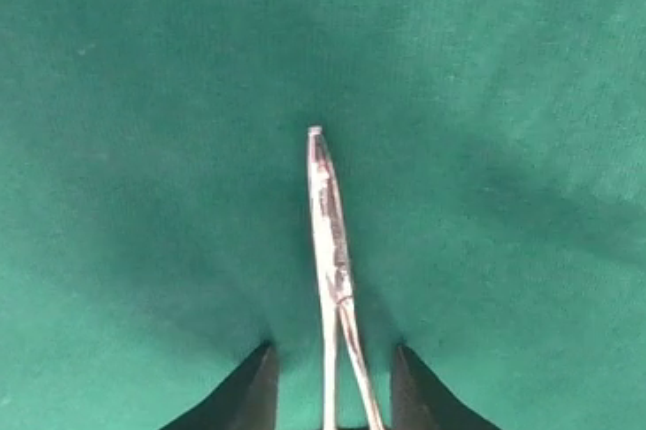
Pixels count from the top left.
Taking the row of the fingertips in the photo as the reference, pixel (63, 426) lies below it.
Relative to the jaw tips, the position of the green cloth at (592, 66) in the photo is higher.
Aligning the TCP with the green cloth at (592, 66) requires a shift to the right.
